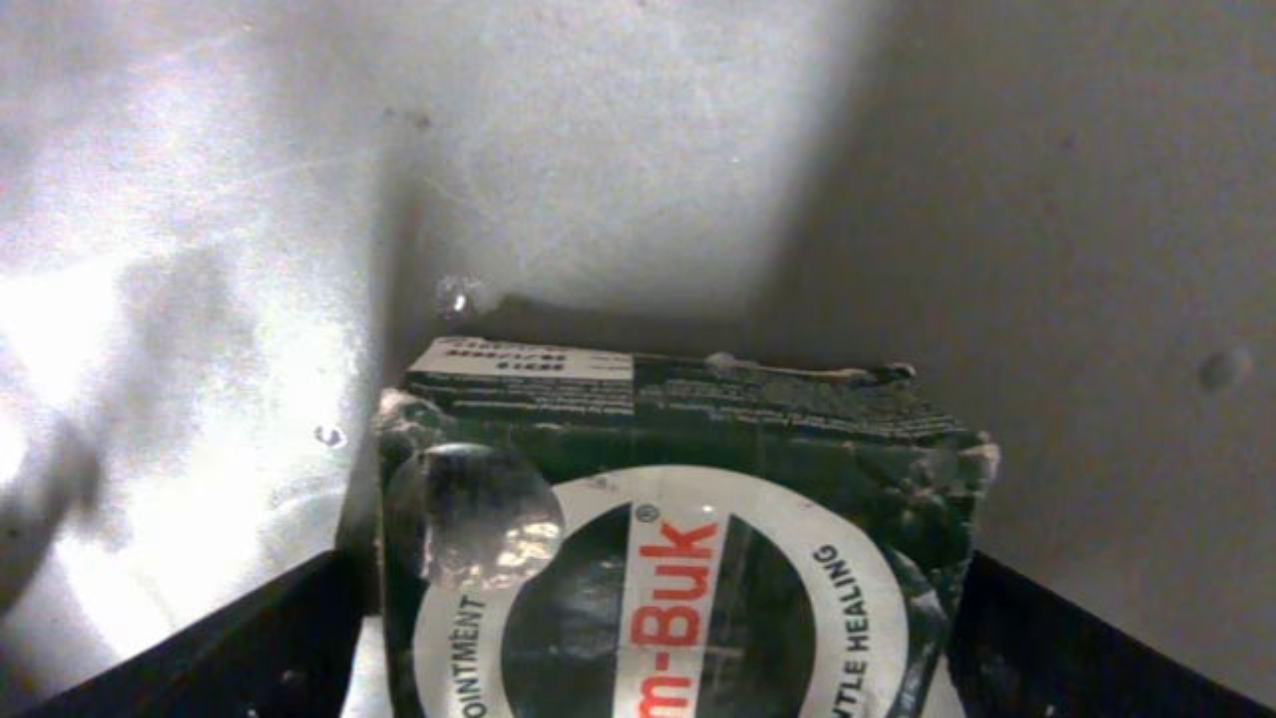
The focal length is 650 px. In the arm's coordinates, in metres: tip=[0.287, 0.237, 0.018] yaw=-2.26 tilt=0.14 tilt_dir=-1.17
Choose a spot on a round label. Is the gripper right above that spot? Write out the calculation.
Round label: pixel (710, 607)
Where the gripper would land: (636, 588)
Error right in the image ~ 0.007 m
Error up in the image ~ 0.015 m (measured parallel to the ground, though from here the point appears below the landing spot)
Image right, in the arm's axes = (cos(yaw), sin(yaw)) = (cos(-2.26), sin(-2.26)) = (-0.636, -0.772)
Image up, in the arm's axes = (-sin(yaw), cos(yaw)) = (0.772, -0.636)
Move = error right * image right + error up * image up = 0.007 * (-0.636, -0.772) + 0.015 * (0.772, -0.636) = (0.007, -0.015) m
Target = tip + move = (0.287, 0.237) + (0.007, -0.015) = (0.294, 0.222) m
Distance to move = sqrt(0.007**2 + (-0.015)**2) = 0.017 m
Lined up (within 0.02 m)? 0.017 < 0.02, so yes
